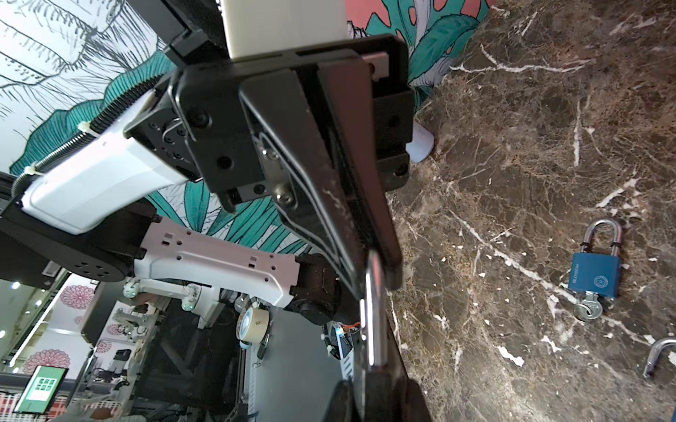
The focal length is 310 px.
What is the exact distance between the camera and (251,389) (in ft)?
2.65

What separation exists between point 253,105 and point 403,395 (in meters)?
0.10

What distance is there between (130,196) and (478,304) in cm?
38.3

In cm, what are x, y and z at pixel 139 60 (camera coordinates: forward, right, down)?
(58.5, -33.8, -24.4)

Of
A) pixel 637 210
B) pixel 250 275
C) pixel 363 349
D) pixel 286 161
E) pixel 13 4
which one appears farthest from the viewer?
pixel 13 4

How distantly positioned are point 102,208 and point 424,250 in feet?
1.29

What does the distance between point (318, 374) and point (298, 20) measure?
1.903 feet

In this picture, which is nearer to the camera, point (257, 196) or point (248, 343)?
point (257, 196)

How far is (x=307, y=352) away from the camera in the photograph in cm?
64.8

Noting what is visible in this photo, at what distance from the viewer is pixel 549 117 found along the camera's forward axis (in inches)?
14.67

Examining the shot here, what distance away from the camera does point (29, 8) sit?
532mm

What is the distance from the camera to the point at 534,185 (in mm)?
355

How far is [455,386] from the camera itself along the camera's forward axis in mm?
346

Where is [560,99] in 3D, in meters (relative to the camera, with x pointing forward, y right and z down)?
(0.368, 0.284, -0.133)

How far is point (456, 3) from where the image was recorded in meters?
0.61

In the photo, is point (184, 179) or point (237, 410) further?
point (237, 410)

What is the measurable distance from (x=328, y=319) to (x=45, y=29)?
615mm

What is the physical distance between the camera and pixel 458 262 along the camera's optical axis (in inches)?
16.15

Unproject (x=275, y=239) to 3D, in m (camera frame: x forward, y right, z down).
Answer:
(0.835, -0.158, 0.072)

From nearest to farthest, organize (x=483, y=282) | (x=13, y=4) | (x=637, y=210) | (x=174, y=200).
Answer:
(x=637, y=210) → (x=483, y=282) → (x=13, y=4) → (x=174, y=200)

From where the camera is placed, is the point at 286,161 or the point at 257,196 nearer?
the point at 286,161

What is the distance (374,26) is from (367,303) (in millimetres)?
639

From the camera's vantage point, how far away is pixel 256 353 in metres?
0.85
